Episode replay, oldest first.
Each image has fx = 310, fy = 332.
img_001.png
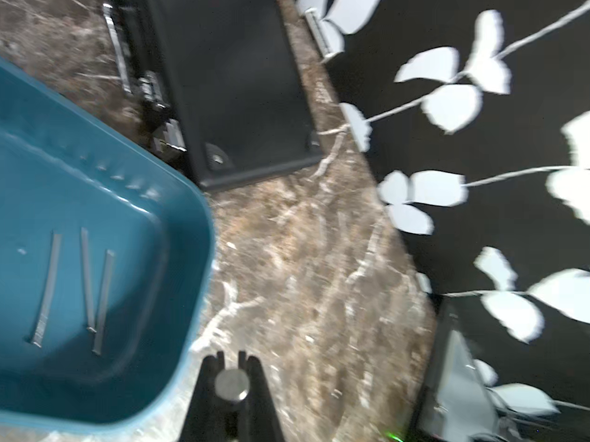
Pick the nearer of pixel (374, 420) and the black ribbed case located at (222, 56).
The black ribbed case located at (222, 56).
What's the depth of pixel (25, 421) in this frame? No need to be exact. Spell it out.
Fourteen centimetres.
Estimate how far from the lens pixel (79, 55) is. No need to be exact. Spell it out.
Twenty-four centimetres.
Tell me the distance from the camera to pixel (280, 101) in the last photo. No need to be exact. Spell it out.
Thirty-six centimetres.
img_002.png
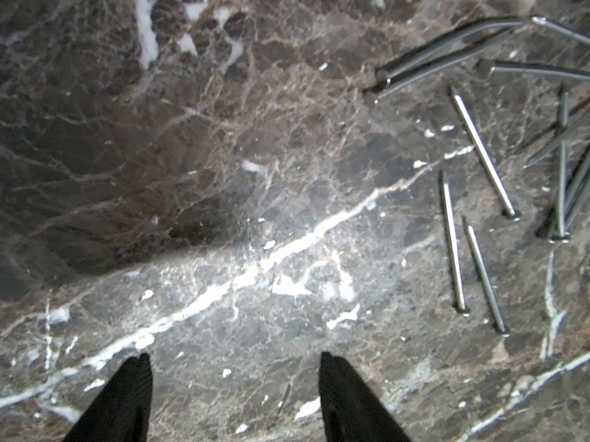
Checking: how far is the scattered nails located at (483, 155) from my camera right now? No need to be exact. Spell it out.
Sixteen centimetres.
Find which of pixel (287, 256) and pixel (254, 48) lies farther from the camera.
Pixel (287, 256).
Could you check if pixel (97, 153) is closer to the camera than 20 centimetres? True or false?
True.
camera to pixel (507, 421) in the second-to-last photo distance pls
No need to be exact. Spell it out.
Eighty-four centimetres.
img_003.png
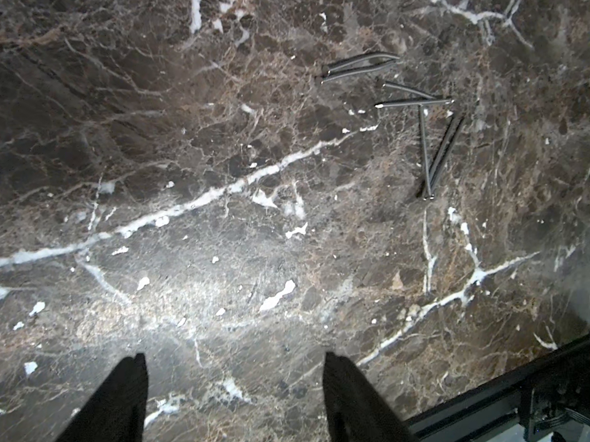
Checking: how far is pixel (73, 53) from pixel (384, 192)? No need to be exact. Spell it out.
Twenty-three centimetres.
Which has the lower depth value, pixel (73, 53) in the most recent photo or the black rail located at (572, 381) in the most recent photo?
Pixel (73, 53) in the most recent photo.
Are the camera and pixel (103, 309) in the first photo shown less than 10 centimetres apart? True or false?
False.
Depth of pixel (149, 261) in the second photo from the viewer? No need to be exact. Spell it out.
Twelve centimetres.
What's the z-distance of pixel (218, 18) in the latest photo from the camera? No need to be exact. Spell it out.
Seventeen centimetres.
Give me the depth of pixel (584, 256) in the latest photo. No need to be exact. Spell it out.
Forty-five centimetres.
